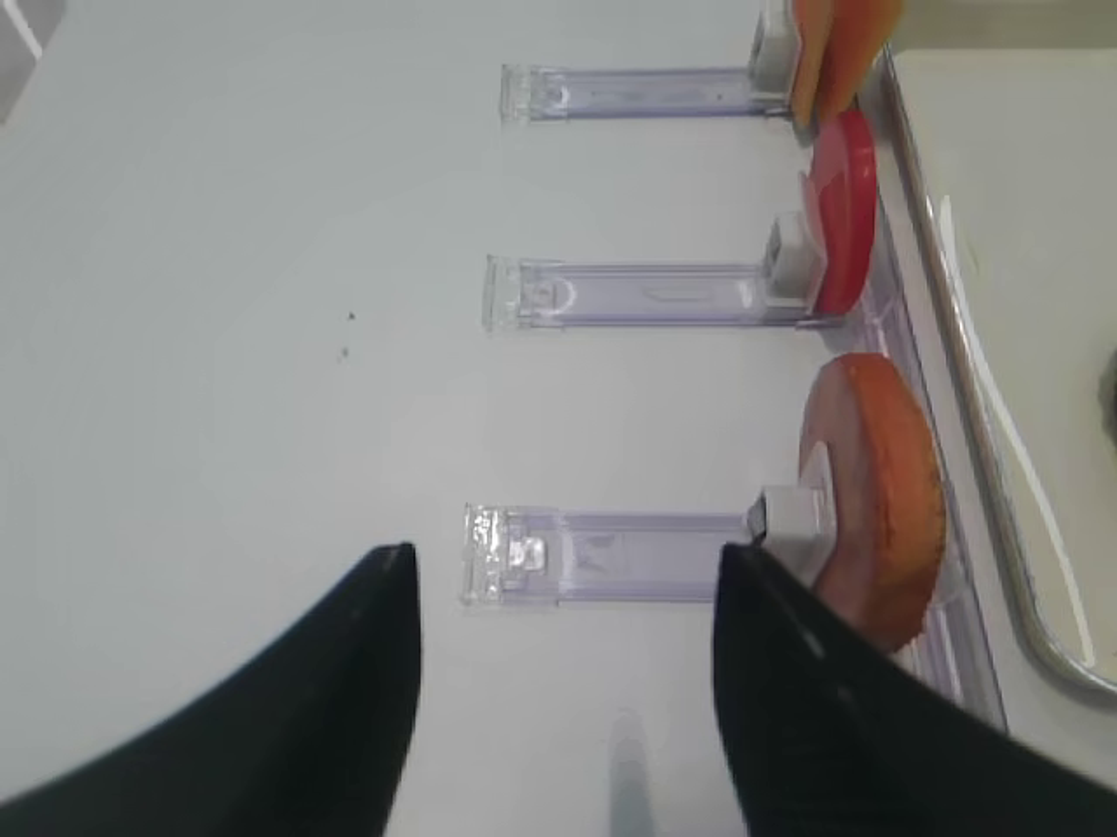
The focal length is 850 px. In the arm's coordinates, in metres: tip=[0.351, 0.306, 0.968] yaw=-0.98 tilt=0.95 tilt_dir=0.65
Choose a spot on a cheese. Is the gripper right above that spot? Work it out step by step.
Cheese: at (836, 42)
Spot straight below the gripper: (601, 783)
Gap right in the picture: about 0.118 m
Gap up in the picture: about 0.302 m
Picture right, in the arm's axes = (cos(yaw), sin(yaw)) = (cos(-0.98), sin(-0.98)) = (0.557, -0.830)
Picture up, in the arm's axes = (-sin(yaw), cos(yaw)) = (0.830, 0.557)
Move = gap right * picture right + gap up * picture up = 0.118 * (0.557, -0.830) + 0.302 * (0.830, 0.557) = (0.316, 0.070) m
New position = tip + move = (0.351, 0.306) + (0.316, 0.070) = (0.667, 0.376) m
Distance to move = sqrt(0.316^2 + 0.070^2) = 0.324 m
Lined up (within 0.02 m)? 0.324 >= 0.02, so no
